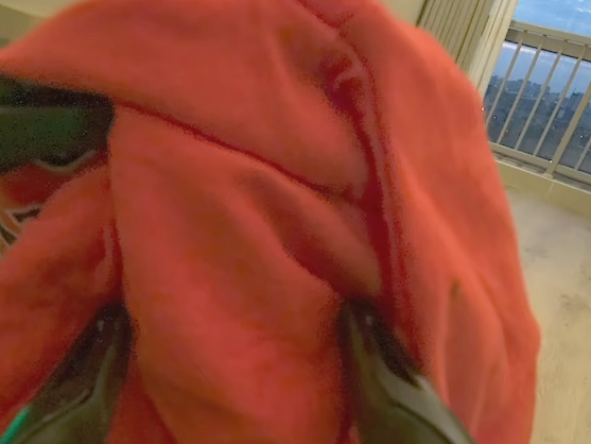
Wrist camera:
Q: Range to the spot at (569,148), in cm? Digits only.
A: 359.0
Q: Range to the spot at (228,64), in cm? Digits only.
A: 8.9
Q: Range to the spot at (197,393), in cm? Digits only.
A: 8.9
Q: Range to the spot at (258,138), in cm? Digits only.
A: 9.0
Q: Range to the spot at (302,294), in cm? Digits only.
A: 9.5
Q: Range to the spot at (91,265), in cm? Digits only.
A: 9.8
